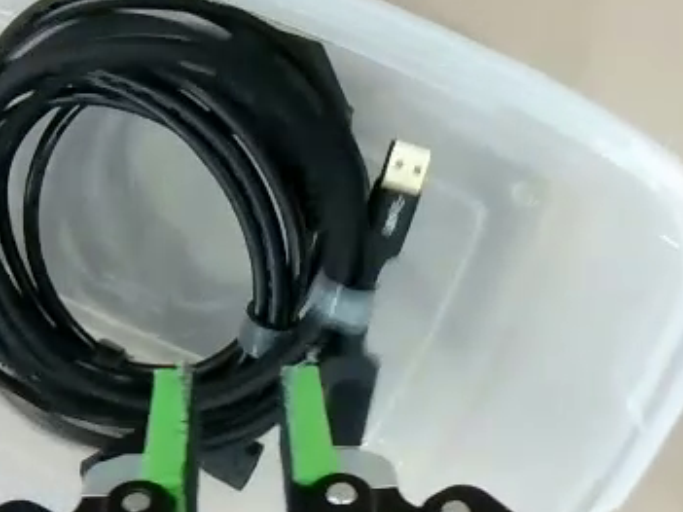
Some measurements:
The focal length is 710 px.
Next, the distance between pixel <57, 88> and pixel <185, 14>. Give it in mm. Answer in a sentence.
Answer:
The direct distance between pixel <57, 88> and pixel <185, 14> works out to 50 millimeters.
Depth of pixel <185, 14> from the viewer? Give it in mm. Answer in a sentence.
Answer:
Measured from the camera, pixel <185, 14> is 205 millimeters away.
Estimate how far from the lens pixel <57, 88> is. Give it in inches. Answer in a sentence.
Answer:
Pixel <57, 88> is at a depth of 8.4 inches.
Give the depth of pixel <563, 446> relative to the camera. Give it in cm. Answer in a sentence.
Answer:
The z-distance from the camera to pixel <563, 446> is 30.6 centimeters.
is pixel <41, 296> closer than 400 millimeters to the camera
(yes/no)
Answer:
yes
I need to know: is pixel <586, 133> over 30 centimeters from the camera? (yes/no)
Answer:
no
